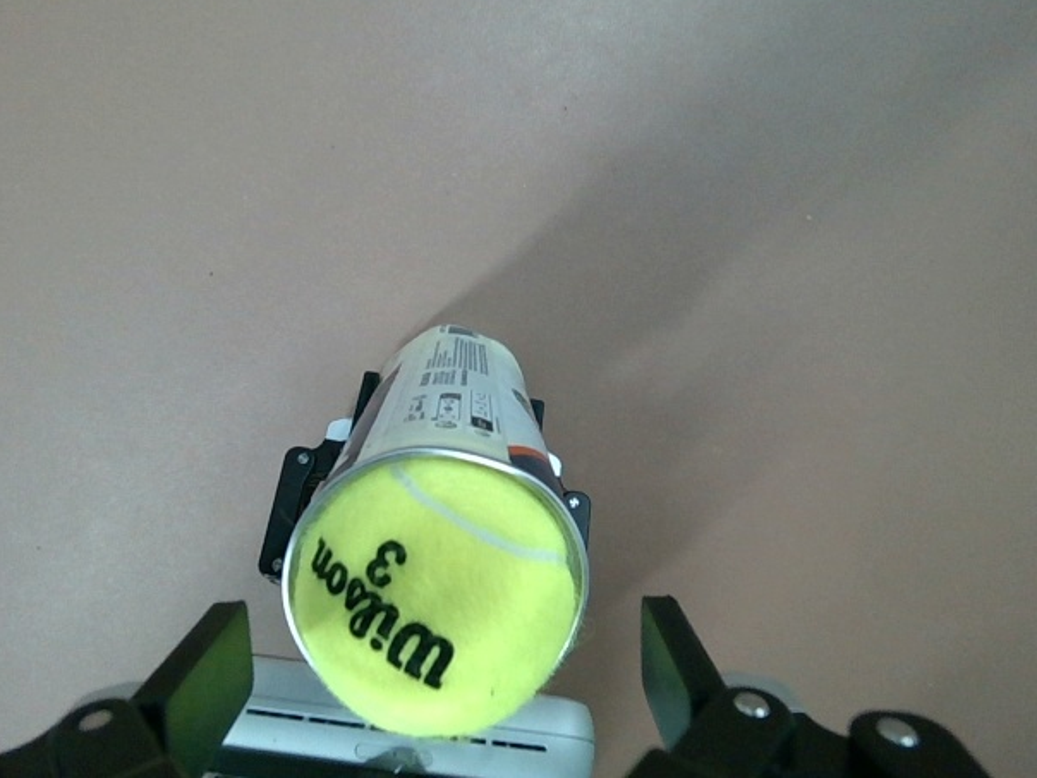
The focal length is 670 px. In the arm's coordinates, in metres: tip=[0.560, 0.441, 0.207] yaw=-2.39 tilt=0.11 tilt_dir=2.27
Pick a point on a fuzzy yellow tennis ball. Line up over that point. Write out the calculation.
Fuzzy yellow tennis ball: pixel (436, 598)
Going straight down, the gripper lands at: (448, 610)
Offset right in the image ~ -0.002 m
Offset up in the image ~ 0.011 m
Image right, in the arm's axes = (cos(yaw), sin(yaw)) = (cos(-2.39), sin(-2.39)) = (-0.731, -0.683)
Image up, in the arm's axes = (-sin(yaw), cos(yaw)) = (0.683, -0.731)
Move = offset right * image right + offset up * image up = -0.002 * (-0.731, -0.683) + 0.011 * (0.683, -0.731) = (0.009, -0.007) m
Target = tip + move = (0.560, 0.441) + (0.009, -0.007) = (0.569, 0.434) m
Distance to move = sqrt(0.009**2 + (-0.007)**2) = 0.011 m
Lined up before moving (within 0.02 m)? 0.011 < 0.02, so yes
